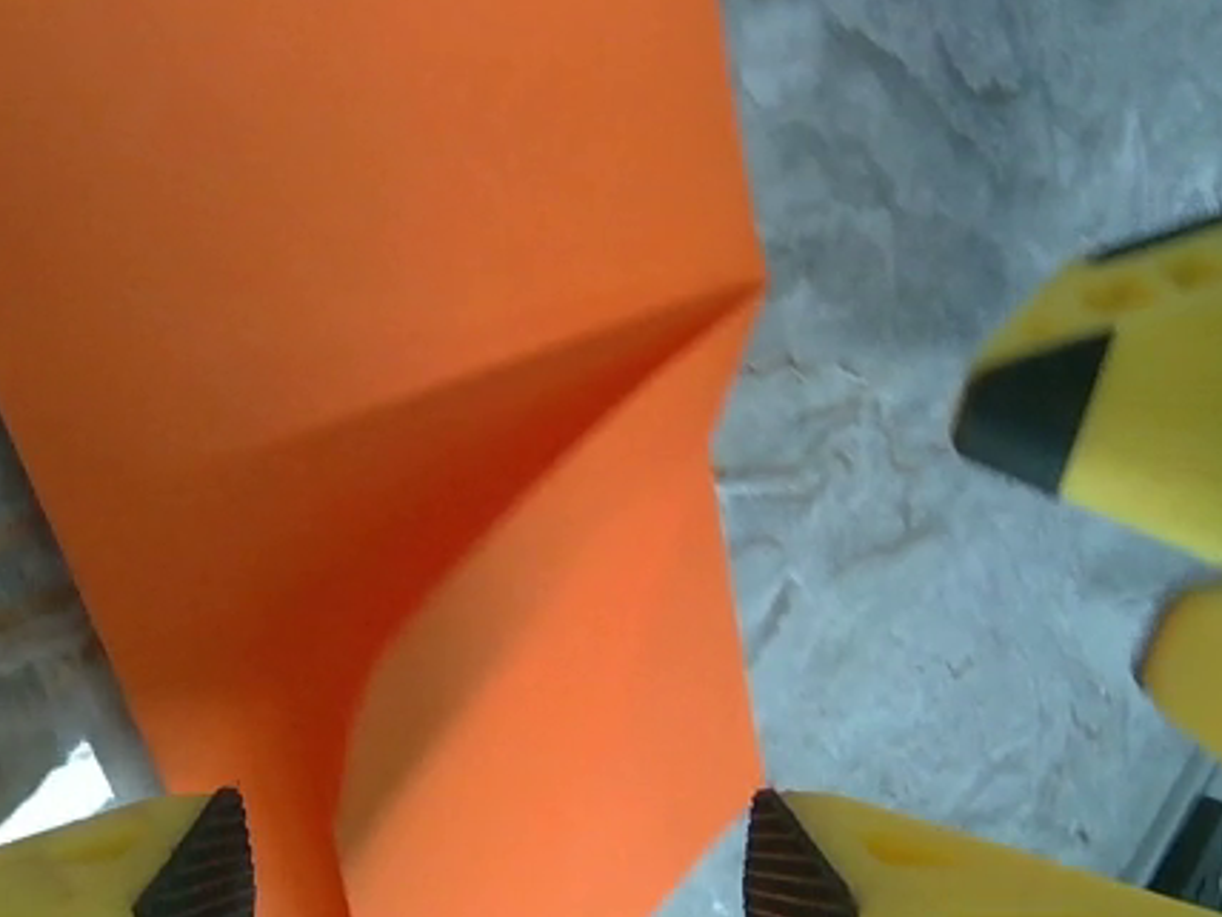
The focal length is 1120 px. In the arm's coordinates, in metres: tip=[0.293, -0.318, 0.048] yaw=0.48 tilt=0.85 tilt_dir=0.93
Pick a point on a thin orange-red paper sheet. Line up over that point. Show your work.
Thin orange-red paper sheet: at (292, 75)
Going straight down, the gripper lands at: (271, 746)
Gap right in the picture ≈ 0.002 m
Gap up in the picture ≈ 0.068 m
Picture right, in the arm's axes = (cos(yaw), sin(yaw)) = (cos(0.48), sin(0.48)) = (0.887, 0.462)
Picture up, in the arm's axes = (-sin(yaw), cos(yaw)) = (-0.462, 0.887)
Move = gap right * picture right + gap up * picture up = 0.002 * (0.887, 0.462) + 0.068 * (-0.462, 0.887) = (-0.030, 0.061) m
Target = tip + move = (0.293, -0.318) + (-0.030, 0.061) = (0.263, -0.257) m
Length of the move = sqrt((-0.030)^2 + 0.061^2) = 0.068 m
Lined up before the move (within 0.02 m)? 0.068 >= 0.02, so no
